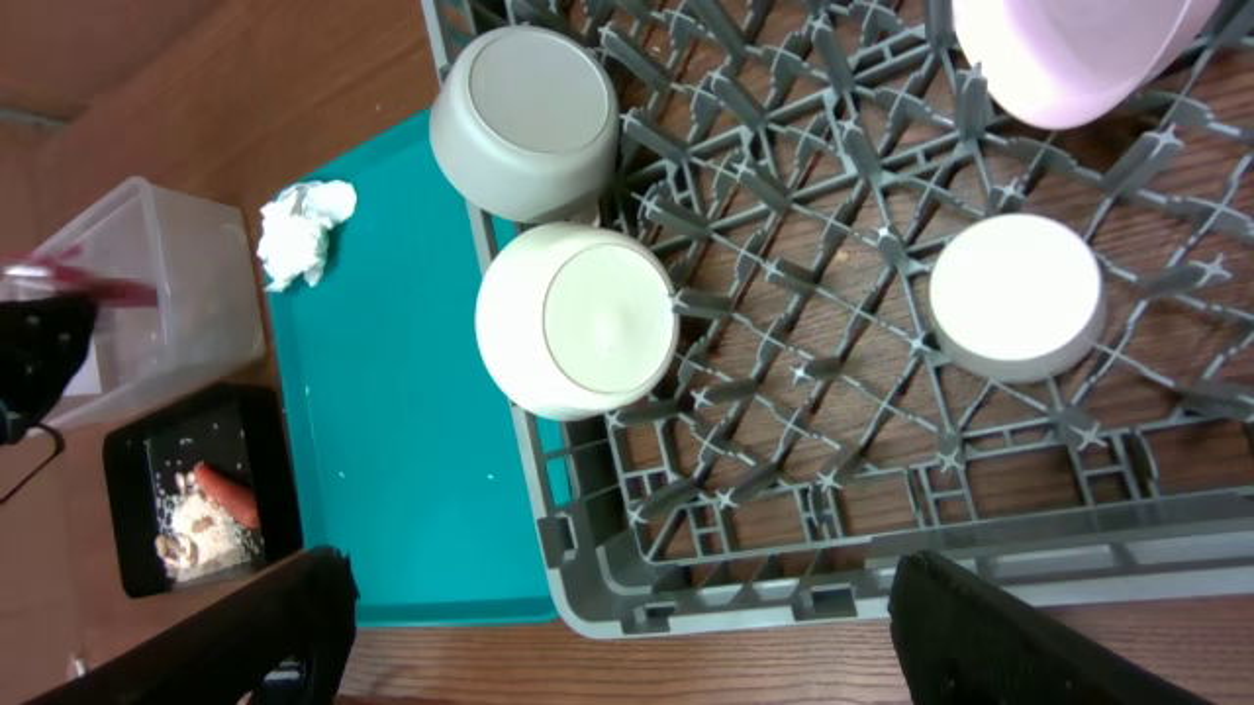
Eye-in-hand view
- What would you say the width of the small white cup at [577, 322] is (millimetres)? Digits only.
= 110
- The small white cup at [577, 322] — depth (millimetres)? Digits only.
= 334
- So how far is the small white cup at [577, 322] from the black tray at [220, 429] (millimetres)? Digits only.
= 538
